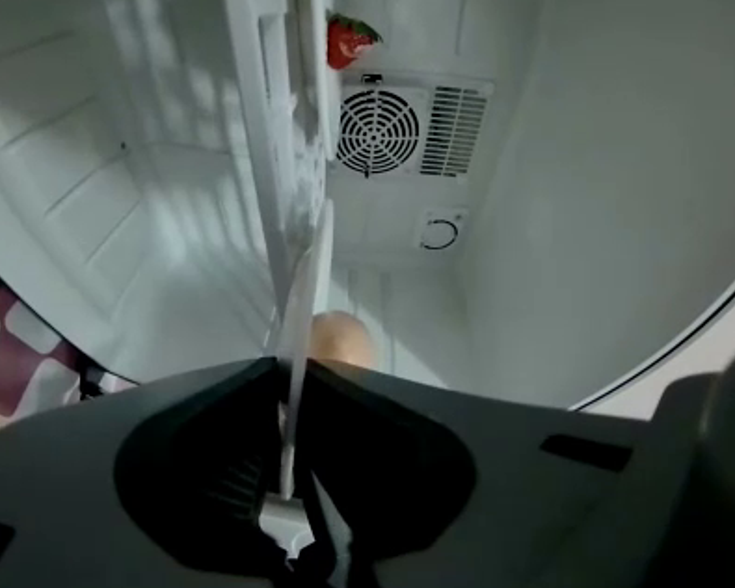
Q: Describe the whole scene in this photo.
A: A dark gripper reaches into what looks like an open mini fridge with a pale interior, with its jaws around a thin white panel or shelf. A strawberry is near the top, and a rounded tan object is partly hidden behind the jaws. The back wall has a round black grille next to a slotted vent.
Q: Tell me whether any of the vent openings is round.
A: Yes, one of the vents is round.
Q: What distance separates the spot at pixel 45,386 from the camera?
A: roughly 0.179 m
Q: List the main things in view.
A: Strawberry, rounded tan object, white panel, vents, pale compartment, dark gripper
Q: Checking: how far is the spot at pixel 185,177 from the fan grille @ 410,127?
A: roughly 0.252 m
Q: Could you estimate how far the fan grille @ 410,127 is from the camera?
A: roughly 0.220 m
